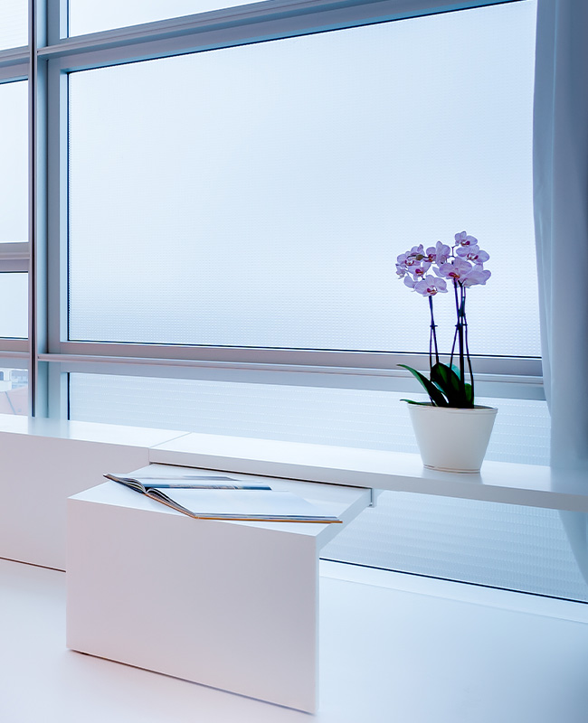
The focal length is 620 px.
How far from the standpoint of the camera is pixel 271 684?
107cm

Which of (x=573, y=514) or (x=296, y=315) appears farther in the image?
(x=296, y=315)

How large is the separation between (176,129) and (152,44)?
28cm

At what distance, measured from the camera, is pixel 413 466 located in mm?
1392

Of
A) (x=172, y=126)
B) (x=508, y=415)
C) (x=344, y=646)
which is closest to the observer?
(x=344, y=646)

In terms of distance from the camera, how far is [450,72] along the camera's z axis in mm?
1613

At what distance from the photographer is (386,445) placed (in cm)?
171

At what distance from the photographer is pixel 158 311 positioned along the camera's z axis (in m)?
1.96

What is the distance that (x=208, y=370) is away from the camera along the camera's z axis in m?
1.90

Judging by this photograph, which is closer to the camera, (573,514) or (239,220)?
(573,514)

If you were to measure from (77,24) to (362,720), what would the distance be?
2168 mm

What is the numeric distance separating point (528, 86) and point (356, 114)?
0.45m

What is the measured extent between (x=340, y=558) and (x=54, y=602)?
75cm

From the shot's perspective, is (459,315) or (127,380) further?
(127,380)

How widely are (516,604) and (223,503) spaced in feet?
2.70

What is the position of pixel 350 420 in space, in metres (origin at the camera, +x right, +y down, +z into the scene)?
(0.16, 0.17, 1.75)

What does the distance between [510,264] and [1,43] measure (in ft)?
6.28

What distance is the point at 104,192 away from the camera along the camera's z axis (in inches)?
79.7

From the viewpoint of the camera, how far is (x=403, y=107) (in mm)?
1665

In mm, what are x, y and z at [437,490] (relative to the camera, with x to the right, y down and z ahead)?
(294, 264, 1270)

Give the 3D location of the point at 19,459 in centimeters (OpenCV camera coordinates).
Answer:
(-75, 27, 169)

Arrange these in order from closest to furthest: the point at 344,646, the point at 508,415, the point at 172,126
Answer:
the point at 344,646
the point at 508,415
the point at 172,126

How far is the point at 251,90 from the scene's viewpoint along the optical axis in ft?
5.99
